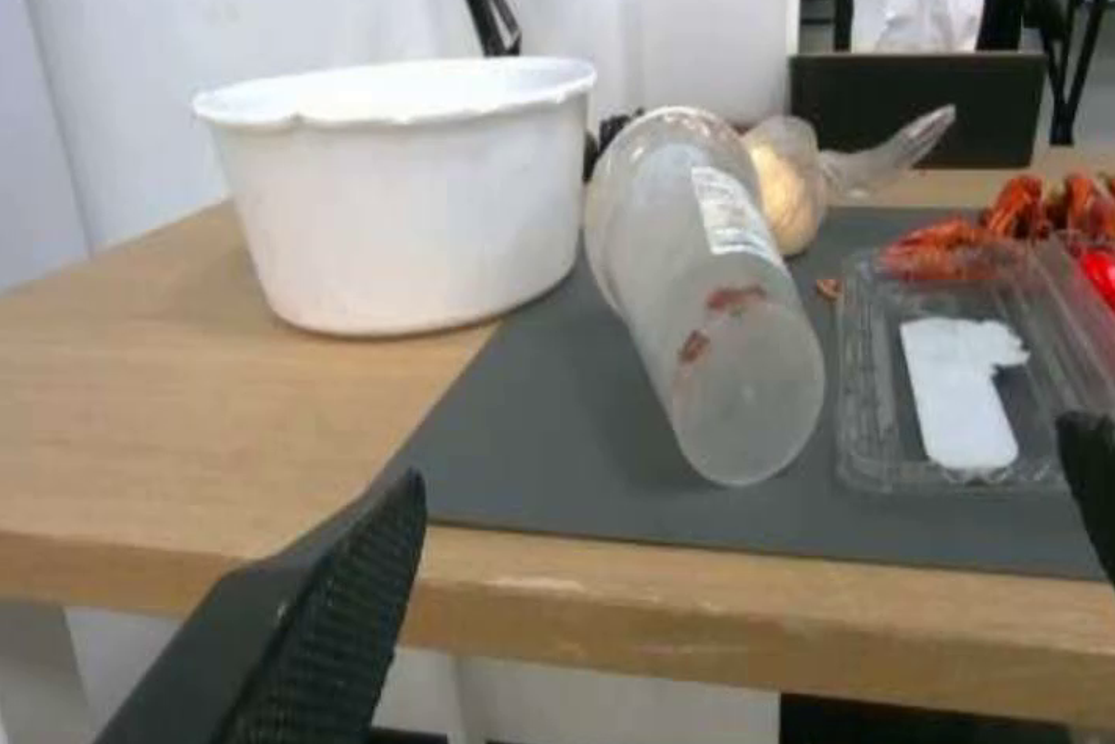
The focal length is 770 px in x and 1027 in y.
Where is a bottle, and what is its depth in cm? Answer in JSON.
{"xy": [703, 283], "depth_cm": 27.1}
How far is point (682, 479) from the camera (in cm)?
29.0
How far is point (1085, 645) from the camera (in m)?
0.214
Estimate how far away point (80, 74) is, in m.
0.944
